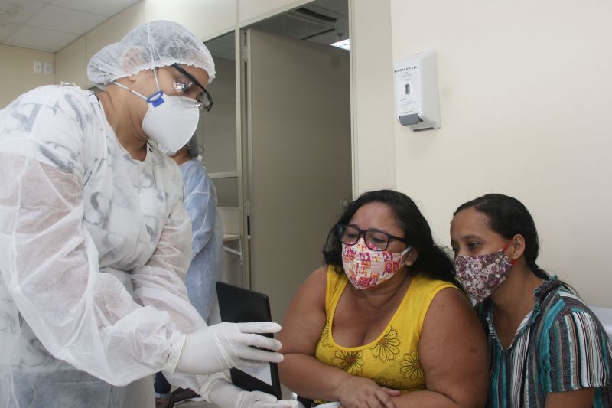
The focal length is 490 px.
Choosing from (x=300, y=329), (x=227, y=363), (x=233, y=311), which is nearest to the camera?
(x=227, y=363)

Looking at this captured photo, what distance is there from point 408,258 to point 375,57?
1270mm

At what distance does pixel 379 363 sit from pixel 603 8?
1.16 meters

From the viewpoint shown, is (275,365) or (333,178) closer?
(275,365)

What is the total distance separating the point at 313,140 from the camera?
3293 millimetres

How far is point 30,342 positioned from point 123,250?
0.27m

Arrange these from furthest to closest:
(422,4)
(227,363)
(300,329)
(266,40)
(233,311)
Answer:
1. (266,40)
2. (422,4)
3. (300,329)
4. (233,311)
5. (227,363)

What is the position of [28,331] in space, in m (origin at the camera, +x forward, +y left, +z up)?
(1.04, 0.59, -0.27)

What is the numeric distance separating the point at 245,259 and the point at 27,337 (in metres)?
2.04

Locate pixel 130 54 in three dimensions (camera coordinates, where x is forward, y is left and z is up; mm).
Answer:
(1264, 455, 387)

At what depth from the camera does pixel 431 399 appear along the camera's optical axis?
1.21 metres

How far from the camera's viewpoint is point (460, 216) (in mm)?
1346

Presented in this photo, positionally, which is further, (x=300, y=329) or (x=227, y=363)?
(x=300, y=329)

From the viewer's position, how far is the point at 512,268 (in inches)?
50.1

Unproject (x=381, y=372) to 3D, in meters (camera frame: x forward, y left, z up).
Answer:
(1.30, -0.20, -0.45)

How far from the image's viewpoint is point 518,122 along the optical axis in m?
1.52

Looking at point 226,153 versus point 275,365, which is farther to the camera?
point 226,153

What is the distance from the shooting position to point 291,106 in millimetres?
3221

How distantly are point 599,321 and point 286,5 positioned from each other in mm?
2230

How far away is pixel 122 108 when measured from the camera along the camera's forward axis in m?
1.23

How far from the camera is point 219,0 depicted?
10.6 ft

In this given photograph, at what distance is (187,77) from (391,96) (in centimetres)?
123

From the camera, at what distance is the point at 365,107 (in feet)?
7.73
